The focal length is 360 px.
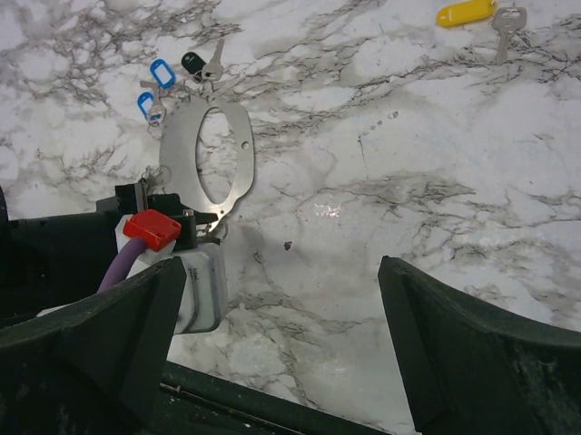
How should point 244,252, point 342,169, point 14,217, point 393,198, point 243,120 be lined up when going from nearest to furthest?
1. point 393,198
2. point 342,169
3. point 244,252
4. point 243,120
5. point 14,217

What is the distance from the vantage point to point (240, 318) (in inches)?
13.80

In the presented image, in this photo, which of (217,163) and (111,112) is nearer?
(217,163)

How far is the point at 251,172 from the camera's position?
0.369 meters

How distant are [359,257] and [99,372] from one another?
257mm

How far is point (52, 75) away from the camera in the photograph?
518 mm

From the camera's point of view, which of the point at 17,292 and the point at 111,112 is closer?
the point at 17,292

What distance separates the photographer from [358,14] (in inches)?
14.10

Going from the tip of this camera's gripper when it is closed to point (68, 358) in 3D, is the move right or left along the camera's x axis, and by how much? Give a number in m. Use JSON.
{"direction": "left", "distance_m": 0.041}

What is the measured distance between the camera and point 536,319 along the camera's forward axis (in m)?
0.265

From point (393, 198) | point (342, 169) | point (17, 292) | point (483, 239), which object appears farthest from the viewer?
point (342, 169)

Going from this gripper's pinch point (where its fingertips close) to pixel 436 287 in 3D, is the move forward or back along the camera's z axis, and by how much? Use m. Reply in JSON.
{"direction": "back", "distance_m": 0.047}

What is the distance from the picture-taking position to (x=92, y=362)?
0.082 meters

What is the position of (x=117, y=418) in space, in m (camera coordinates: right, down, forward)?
(-0.047, 0.053, 0.094)

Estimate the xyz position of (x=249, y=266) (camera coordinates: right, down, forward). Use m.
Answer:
(-0.044, 0.047, 0.356)

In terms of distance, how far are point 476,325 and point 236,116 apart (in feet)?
1.173

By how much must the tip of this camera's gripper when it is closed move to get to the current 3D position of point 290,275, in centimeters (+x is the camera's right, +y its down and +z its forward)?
(0.4, 3.4, 19.0)

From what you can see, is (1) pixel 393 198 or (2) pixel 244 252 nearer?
(1) pixel 393 198

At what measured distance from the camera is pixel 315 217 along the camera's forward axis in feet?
1.114

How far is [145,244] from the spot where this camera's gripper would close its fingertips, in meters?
0.058

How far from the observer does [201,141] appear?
0.402 meters

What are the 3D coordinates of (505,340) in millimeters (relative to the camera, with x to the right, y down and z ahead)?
(38, 21, 62)

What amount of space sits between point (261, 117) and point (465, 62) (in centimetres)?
20.0

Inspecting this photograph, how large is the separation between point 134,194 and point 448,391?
0.635ft

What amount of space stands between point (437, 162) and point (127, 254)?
0.260m

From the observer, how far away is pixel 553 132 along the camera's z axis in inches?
11.03

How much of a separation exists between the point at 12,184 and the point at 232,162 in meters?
0.367
